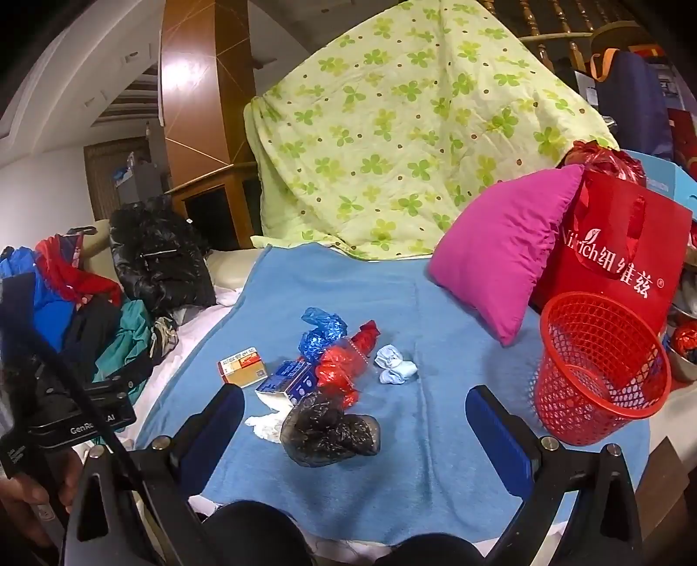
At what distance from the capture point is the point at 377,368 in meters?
0.460

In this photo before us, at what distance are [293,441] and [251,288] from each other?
0.615 m

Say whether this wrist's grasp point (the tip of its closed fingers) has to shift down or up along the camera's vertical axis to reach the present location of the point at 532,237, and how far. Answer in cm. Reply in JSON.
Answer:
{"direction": "up", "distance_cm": 16.5}

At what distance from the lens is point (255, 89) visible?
1.040 m

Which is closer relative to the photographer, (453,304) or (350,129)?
(453,304)

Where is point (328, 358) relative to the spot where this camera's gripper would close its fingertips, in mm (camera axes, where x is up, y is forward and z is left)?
(-44, 277, 38)

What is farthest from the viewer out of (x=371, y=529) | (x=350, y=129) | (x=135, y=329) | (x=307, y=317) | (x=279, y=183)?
(x=279, y=183)

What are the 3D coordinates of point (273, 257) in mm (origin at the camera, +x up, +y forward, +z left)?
(167, 875, 268)

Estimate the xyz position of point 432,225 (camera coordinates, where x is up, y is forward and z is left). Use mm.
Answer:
(322, 997, -318)

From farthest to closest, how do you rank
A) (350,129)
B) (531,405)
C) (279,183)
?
(279,183) > (350,129) > (531,405)

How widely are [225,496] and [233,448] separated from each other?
8.4 centimetres

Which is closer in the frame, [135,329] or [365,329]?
[365,329]

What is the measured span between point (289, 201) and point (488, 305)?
1008 mm

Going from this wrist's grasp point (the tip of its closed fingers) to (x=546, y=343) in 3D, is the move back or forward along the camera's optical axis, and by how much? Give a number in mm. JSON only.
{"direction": "forward", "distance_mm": 127}

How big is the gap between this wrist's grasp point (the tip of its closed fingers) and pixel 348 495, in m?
0.241

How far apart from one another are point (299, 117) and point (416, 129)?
0.529m

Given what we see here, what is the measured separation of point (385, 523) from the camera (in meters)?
0.232

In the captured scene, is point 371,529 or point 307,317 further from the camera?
point 307,317

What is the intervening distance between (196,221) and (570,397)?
4.719 feet

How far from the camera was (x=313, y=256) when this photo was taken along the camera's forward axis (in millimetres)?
855

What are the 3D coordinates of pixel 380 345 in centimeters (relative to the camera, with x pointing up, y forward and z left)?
(-7.5, 51.1, -5.4)

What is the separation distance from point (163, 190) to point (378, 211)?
4.492 m

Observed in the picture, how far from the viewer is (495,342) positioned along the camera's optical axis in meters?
0.464

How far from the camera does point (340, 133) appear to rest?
99.3cm

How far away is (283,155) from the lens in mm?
1022

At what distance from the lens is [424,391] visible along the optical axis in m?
0.395

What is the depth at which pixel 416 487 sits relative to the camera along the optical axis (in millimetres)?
266
